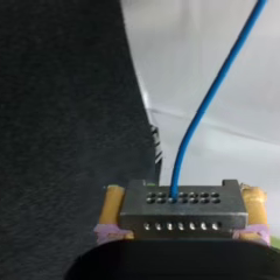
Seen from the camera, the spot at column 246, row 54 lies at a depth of 41.9 centimeters.
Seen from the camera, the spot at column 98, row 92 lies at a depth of 53.5 centimeters.
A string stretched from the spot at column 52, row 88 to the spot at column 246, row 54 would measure 25.1 centimeters.
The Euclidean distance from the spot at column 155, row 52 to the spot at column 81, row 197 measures 22.9 centimeters.
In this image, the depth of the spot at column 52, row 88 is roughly 47.8 centimeters.
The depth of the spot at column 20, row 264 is 43.7 centimeters.
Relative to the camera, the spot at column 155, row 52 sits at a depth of 50.7 centimeters.
